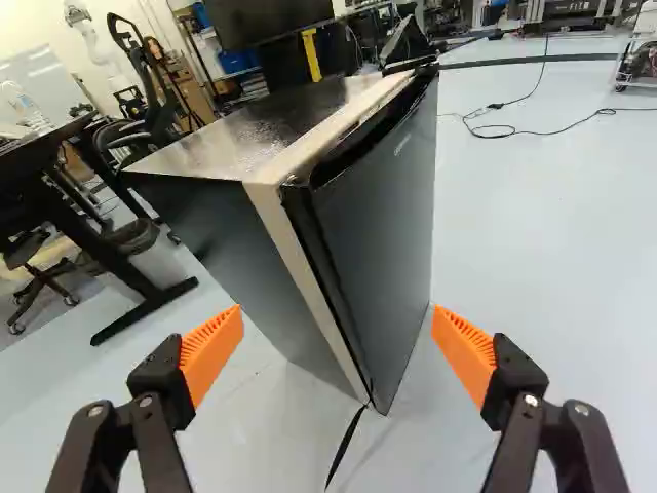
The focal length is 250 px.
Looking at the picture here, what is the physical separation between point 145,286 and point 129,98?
8.316 ft

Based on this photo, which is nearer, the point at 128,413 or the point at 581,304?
the point at 128,413

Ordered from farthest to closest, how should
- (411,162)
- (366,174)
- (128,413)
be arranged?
(411,162)
(366,174)
(128,413)

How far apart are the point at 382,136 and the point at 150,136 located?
1487 mm

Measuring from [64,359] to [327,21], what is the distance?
13.788 feet

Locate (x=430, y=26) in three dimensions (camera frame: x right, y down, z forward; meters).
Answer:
(2.231, -5.624, 5.834)

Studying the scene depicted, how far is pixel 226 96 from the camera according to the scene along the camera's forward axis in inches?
169.59

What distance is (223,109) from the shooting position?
4.22 meters

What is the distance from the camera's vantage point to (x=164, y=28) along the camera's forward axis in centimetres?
339.2

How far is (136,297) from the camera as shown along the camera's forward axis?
1.29 m

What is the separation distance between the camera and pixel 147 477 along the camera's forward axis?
2.99 inches

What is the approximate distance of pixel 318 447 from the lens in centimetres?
72.7

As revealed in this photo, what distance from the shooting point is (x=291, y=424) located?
785 mm

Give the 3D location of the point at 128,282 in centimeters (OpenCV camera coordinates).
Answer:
(-100.5, 12.4, 115.7)

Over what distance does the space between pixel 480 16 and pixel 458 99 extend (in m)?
5.28

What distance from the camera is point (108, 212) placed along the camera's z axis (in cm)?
255.0

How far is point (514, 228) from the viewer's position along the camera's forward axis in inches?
46.73

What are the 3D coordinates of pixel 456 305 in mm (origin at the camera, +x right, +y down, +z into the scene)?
(465, 192, 970)

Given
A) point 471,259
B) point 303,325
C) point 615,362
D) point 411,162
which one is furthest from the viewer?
point 471,259

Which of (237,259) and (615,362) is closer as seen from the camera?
(237,259)

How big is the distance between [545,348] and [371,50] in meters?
6.20

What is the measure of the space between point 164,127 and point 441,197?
1.62m
